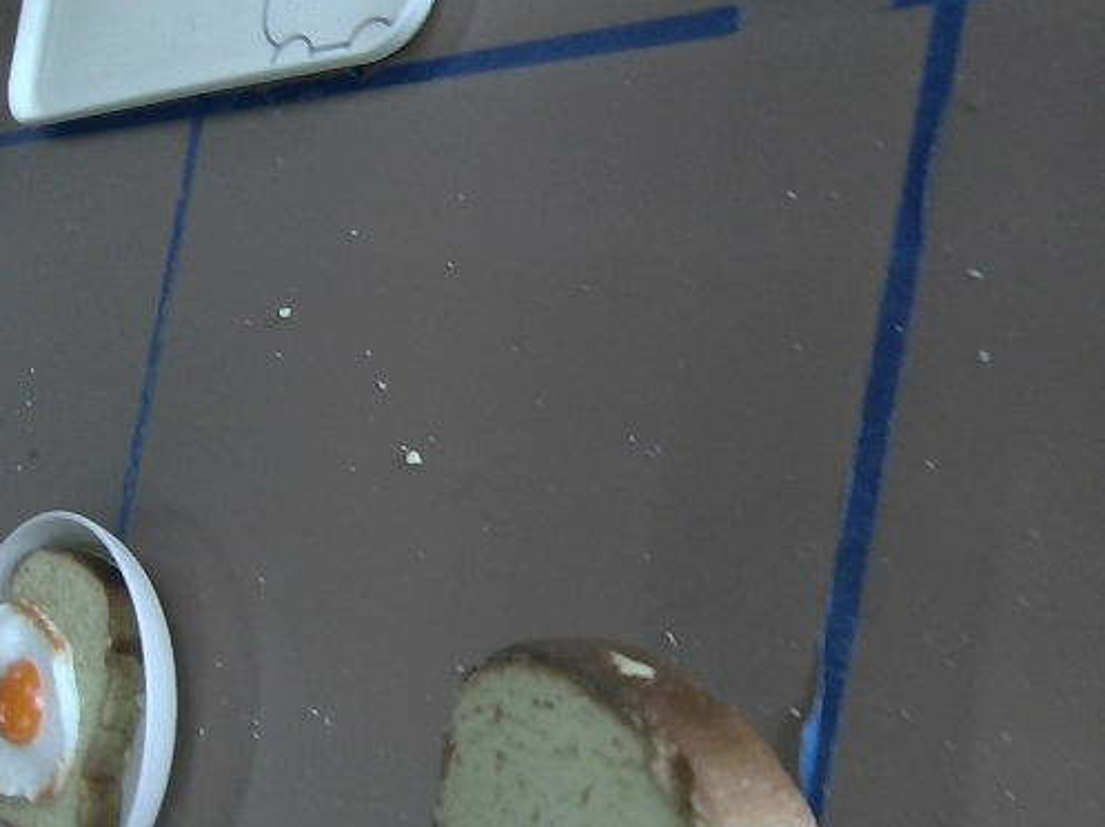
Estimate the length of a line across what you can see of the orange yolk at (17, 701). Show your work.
Physical span ~ 4.0 cm
Edge pixels: (17, 661), (17, 743)
Span in the image = 743 - 661 = 82 px
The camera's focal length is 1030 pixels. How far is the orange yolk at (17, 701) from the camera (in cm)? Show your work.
Distance from the camera = focal length * physical span / span in the image = 1030 * 4.0 / 82 = 50.2 cm
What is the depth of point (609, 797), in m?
0.153
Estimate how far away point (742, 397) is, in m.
0.325
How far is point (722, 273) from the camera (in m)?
0.335
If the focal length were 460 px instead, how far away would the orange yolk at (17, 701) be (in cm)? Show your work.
Distance from the camera = focal length * physical span / span in the image = 460 * 4.0 / 82 = 22.4 cm
